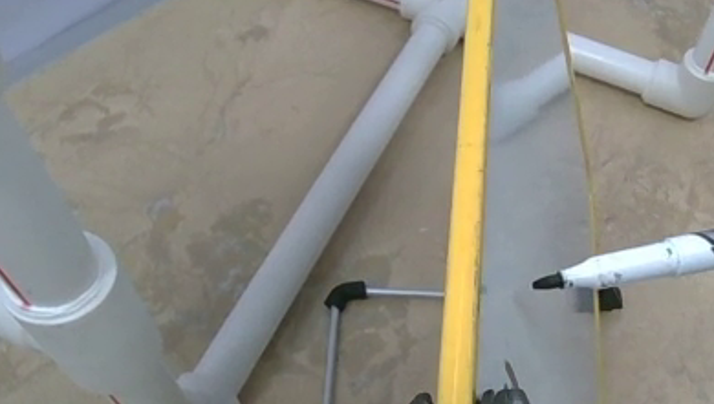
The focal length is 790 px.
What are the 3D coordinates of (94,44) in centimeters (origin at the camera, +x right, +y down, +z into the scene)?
(-17.3, -10.4, 58.9)

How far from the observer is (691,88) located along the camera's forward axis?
0.525 meters

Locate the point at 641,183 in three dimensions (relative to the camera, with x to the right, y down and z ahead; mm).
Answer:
(194, -13, 516)

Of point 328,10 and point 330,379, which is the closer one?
point 330,379

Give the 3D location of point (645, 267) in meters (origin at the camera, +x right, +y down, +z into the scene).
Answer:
(0.068, 0.015, 0.176)

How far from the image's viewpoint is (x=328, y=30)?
1.974ft

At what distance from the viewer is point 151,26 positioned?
602 mm

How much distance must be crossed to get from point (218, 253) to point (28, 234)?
261 mm

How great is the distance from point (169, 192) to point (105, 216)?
38mm

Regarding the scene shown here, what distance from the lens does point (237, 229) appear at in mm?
494

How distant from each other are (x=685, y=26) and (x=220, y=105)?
0.366 m

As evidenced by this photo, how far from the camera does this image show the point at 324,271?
0.475m

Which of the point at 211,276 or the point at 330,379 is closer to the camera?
the point at 330,379

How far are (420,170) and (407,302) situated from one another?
3.94 inches

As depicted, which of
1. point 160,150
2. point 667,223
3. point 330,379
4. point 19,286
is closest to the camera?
point 19,286

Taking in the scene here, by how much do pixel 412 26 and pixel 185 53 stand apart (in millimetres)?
158

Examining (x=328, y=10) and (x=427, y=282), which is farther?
(x=328, y=10)

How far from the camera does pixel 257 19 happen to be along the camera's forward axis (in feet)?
1.994

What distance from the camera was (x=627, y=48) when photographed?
1.964ft

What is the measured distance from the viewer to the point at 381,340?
1.468 feet

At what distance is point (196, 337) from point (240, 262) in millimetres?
52

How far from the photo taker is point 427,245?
0.486 meters

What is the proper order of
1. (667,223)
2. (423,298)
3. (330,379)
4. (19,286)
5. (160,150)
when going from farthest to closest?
(160,150) > (667,223) > (423,298) > (330,379) > (19,286)
